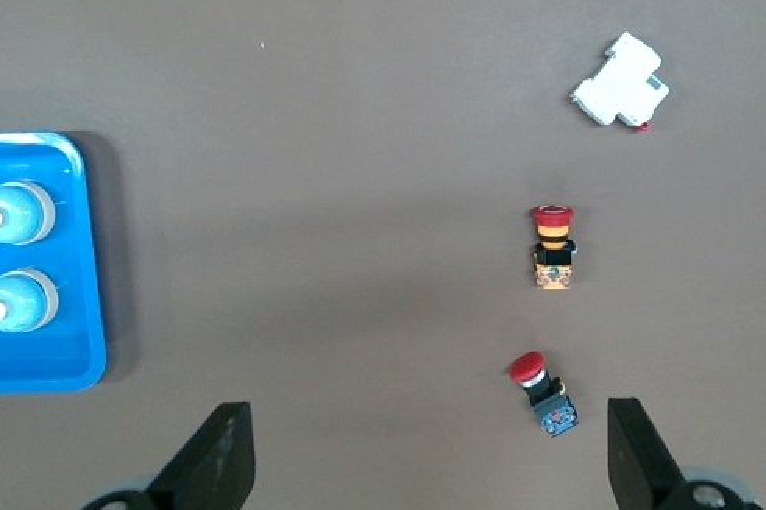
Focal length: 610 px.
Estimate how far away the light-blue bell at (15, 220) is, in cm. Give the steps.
Real span ≈ 6.1 cm
Edge pixels: (15, 183), (15, 244)
Apparent span = 244 − 183 = 61 px
Depth = focal length × real span / apparent span = 610 × 6.1 / 61 = 61.0 cm
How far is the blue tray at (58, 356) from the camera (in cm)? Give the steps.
Real span ≈ 26.4 cm
Edge pixels: (36, 133), (36, 390)
Apparent span = 390 − 133 = 257 px
Depth = focal length × real span / apparent span = 610 × 26.4 / 257 = 62.7 cm
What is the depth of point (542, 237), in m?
0.576
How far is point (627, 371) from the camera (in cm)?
61.0
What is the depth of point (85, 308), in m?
0.626
